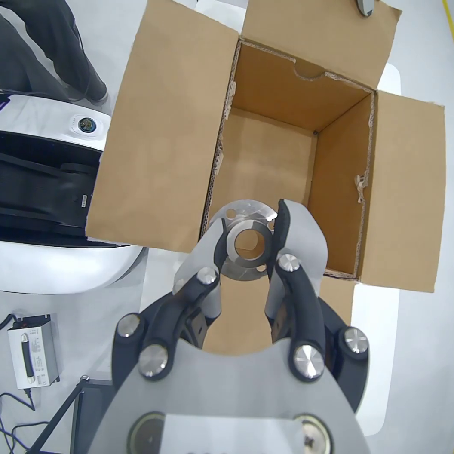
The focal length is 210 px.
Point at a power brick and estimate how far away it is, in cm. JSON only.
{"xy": [33, 355], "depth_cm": 73.9}
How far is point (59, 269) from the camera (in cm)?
56.9
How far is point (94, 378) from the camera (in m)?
0.855
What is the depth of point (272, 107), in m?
0.412
